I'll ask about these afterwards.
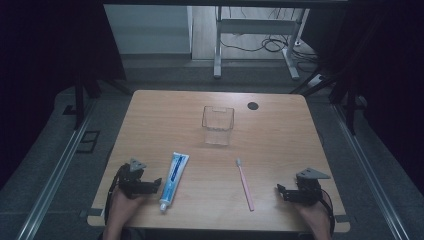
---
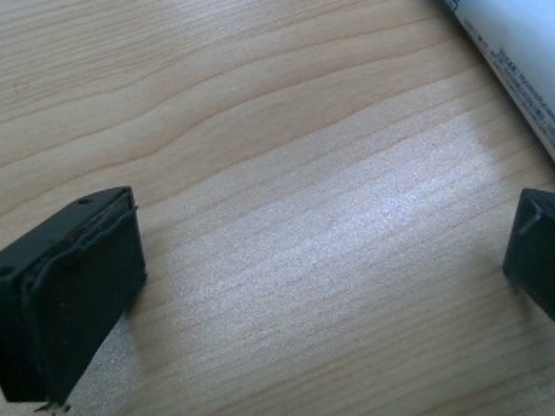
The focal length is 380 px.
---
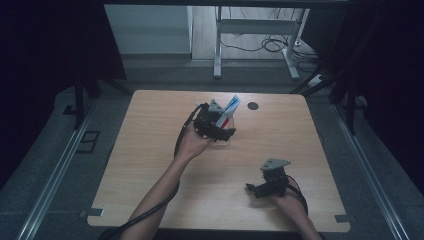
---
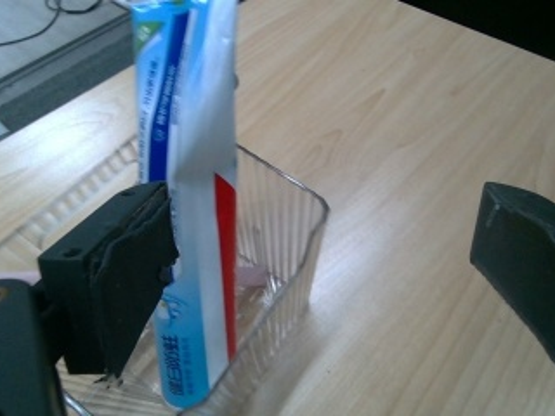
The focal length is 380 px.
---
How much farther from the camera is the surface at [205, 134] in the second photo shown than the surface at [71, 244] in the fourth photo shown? 4.4 cm
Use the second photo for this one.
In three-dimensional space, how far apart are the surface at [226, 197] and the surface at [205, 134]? 2.2 cm
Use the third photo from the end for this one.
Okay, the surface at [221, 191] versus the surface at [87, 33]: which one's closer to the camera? The surface at [221, 191]
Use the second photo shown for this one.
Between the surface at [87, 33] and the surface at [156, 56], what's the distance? 2.7 cm
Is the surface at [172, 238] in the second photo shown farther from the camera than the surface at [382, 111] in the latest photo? No
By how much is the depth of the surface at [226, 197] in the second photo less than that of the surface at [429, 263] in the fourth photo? 14.4 cm
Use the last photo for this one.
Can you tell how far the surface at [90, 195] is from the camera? 17.2 cm
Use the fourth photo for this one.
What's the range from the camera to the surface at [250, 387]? 21.1 cm
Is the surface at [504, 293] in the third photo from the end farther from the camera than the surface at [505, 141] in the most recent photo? No
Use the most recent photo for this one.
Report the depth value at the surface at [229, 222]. 17.1 cm
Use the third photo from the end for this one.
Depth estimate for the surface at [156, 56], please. 12.8 cm
